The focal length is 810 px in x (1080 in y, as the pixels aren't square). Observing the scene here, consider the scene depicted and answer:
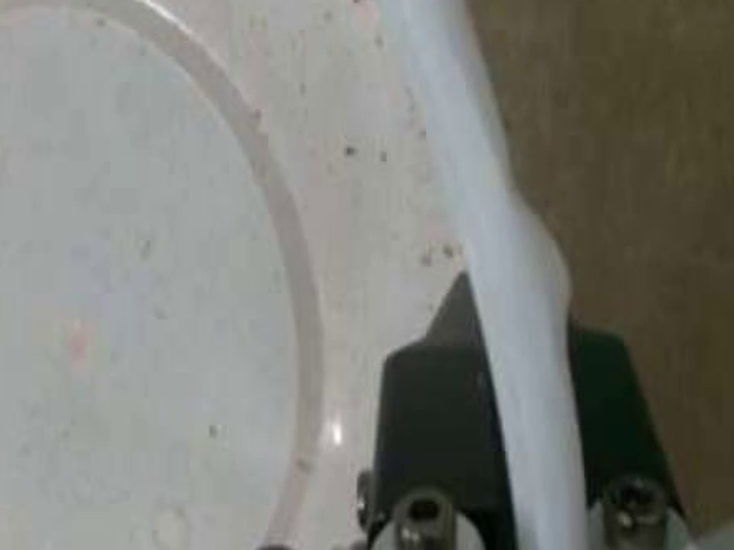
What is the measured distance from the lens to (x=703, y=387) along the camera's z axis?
0.736 meters

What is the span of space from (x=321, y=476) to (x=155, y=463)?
0.040m

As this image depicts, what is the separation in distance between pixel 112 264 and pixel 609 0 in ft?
2.054

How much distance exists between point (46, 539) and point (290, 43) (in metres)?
0.109

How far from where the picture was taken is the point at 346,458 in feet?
0.587

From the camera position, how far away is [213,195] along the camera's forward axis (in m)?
0.179

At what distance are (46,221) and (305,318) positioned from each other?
63mm

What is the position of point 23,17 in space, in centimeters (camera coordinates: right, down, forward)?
(-7.6, -4.3, 18.4)

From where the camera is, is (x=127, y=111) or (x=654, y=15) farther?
(x=654, y=15)

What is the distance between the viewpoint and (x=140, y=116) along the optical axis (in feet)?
0.591

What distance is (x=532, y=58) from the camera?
0.755 meters

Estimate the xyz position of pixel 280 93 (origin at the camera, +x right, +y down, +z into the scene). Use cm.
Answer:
(-1.8, -2.9, 17.0)

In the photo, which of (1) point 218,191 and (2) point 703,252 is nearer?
(1) point 218,191

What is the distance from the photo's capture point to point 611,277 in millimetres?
758

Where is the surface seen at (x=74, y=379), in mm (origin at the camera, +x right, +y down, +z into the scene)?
(-68, 18, 194)

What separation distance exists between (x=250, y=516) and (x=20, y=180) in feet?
0.258

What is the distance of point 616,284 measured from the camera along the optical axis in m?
0.758

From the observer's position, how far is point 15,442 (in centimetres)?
20.1

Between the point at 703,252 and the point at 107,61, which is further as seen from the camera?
the point at 703,252

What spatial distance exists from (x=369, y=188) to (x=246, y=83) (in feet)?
0.105

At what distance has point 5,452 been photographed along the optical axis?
0.202 meters
